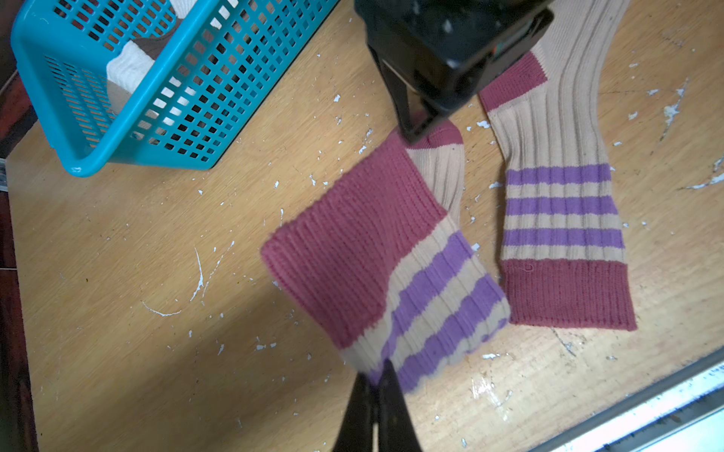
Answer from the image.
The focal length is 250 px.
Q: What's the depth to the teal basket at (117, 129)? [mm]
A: 174 millimeters or so.
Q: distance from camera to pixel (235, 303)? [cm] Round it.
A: That's 25 centimeters.
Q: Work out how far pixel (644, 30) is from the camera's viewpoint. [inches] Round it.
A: Around 7 inches.
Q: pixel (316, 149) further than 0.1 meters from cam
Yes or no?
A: yes
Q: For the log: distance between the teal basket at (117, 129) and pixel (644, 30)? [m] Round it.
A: It comes to 0.37 meters.
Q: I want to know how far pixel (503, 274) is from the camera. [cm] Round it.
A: 18 centimeters.
